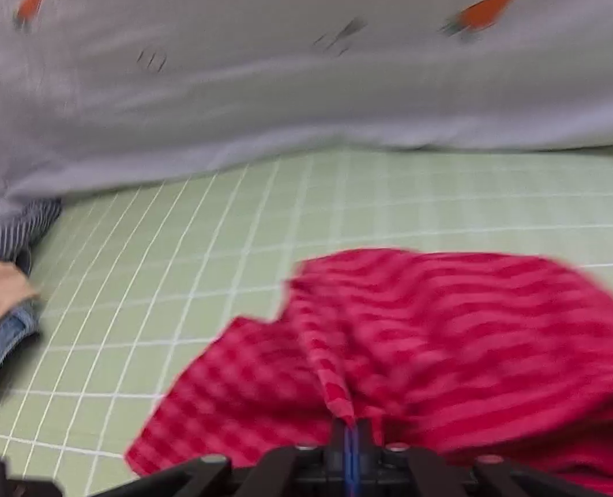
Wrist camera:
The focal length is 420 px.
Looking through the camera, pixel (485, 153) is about 0.405 meters away.
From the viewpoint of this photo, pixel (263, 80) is 0.414 meters away.
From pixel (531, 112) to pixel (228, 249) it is 0.316 meters.
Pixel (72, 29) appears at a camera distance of 0.379 meters.
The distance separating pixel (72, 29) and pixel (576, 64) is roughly 0.504 meters.
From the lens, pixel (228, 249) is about 0.380 meters away.
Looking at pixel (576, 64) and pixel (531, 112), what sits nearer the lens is pixel (576, 64).
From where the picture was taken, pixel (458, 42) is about 0.344 meters away.
